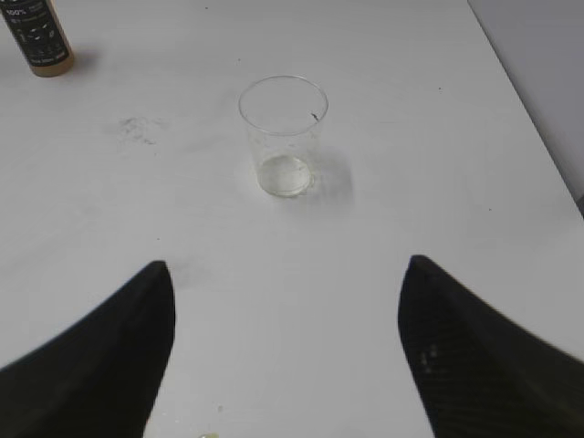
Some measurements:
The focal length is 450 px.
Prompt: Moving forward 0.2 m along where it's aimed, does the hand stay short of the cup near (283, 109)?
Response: Yes

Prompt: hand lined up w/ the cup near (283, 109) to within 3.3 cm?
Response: Yes

